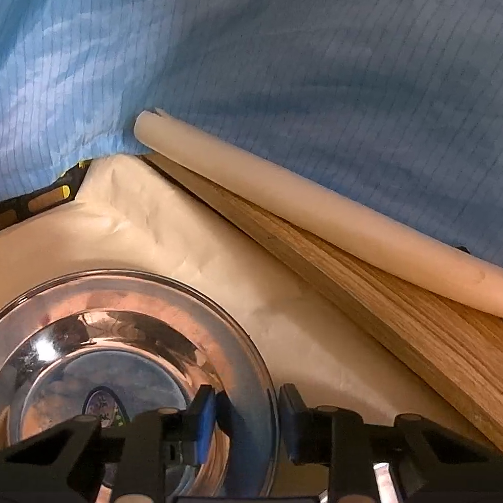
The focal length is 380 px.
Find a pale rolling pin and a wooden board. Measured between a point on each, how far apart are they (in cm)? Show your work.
Pale rolling pin: pixel (350, 225), depth ≈ 14.4 cm
Wooden board: pixel (464, 352), depth ≈ 12.5 cm
Offset in the image plane ≈ 6.4 cm
Depth offset = 14.4 - 12.5 = 1.9 cm
Distance = √(offset in the image plane² + depth offset²) = √(6.4² + 1.9²) = 6.7 cm
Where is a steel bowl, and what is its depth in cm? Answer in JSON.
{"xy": [114, 345], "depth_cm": 15.9}
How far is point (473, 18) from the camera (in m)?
0.098
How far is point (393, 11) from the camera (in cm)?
11.6
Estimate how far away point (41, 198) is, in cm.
23.0
